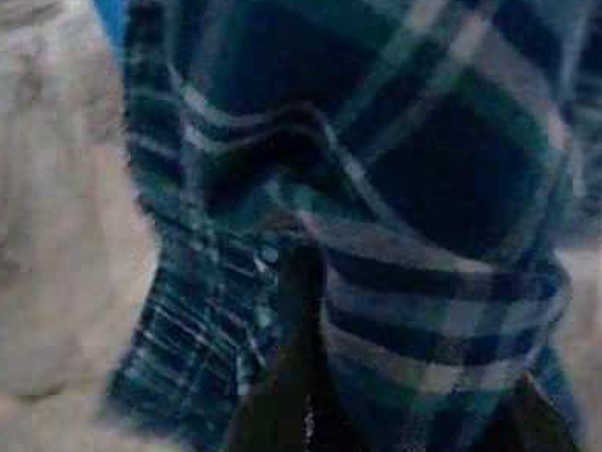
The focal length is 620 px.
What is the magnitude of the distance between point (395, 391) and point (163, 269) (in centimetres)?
10.0

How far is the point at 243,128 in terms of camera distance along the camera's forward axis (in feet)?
0.212

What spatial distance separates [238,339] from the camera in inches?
5.11

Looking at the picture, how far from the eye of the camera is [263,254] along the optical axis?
0.114 metres

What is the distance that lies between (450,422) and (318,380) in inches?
0.54

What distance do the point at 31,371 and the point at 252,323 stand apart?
36.78 inches

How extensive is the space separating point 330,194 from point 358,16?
0.016 meters

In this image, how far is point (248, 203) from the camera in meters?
0.068

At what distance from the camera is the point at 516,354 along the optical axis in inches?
2.32

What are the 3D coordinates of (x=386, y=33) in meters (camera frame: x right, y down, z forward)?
(0.008, -0.017, 0.058)

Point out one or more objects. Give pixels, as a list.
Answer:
- checked shirt [421,134]

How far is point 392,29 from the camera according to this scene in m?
0.057

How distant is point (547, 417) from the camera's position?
63 millimetres

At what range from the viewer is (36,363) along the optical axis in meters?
0.951

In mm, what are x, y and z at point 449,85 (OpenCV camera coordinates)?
(14, -13, 57)
